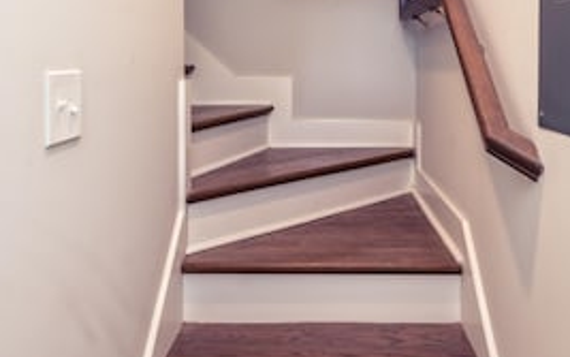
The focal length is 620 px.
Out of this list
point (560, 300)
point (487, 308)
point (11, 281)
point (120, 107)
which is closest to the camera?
point (11, 281)

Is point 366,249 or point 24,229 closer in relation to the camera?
point 24,229

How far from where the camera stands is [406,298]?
69.5 inches

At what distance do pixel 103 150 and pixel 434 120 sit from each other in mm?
1330

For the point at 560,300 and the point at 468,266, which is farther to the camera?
the point at 468,266

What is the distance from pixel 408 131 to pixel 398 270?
1134mm

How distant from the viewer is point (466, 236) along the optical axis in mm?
1680

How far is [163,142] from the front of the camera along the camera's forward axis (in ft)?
5.37

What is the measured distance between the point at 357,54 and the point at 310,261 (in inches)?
49.7

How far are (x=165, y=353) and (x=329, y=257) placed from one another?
0.50 meters

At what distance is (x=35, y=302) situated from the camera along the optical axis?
955 mm

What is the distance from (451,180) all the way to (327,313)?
1.77ft

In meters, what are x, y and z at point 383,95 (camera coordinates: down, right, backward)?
(-0.38, 0.45, -2.73)

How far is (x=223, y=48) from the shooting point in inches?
110

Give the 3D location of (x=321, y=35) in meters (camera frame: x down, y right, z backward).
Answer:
(-0.66, 0.17, -2.73)

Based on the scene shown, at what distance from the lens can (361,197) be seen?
2351mm

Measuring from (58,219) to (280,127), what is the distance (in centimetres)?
184

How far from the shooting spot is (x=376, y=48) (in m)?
2.71

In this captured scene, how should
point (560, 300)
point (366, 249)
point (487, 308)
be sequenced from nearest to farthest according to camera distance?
point (560, 300) < point (487, 308) < point (366, 249)

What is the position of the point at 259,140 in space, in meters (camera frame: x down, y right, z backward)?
(-0.18, -0.10, -2.68)

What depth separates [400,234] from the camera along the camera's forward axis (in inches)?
79.1

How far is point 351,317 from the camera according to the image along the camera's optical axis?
178cm

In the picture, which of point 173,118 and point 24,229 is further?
point 173,118
